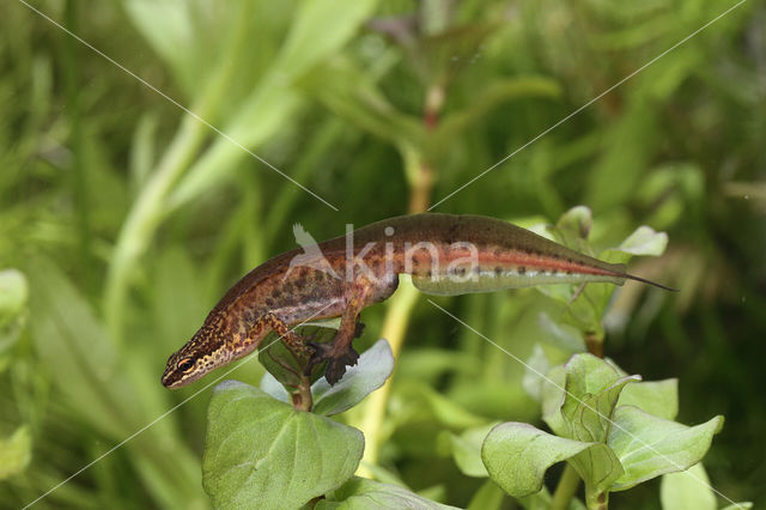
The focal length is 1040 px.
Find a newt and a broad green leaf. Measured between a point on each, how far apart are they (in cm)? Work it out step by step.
Newt: pixel (374, 281), depth ≈ 15.9 cm
Broad green leaf: pixel (656, 444), depth ≈ 15.6 cm
Difference in the image plane ≈ 4.9 cm
Depth difference = 15.9 - 15.6 = 0.3 cm
Distance = √(difference in the image plane² + depth difference²) = √(4.9² + 0.3²) = 4.9 cm
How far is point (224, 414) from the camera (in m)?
0.149
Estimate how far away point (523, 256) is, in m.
0.150
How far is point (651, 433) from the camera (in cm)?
15.9
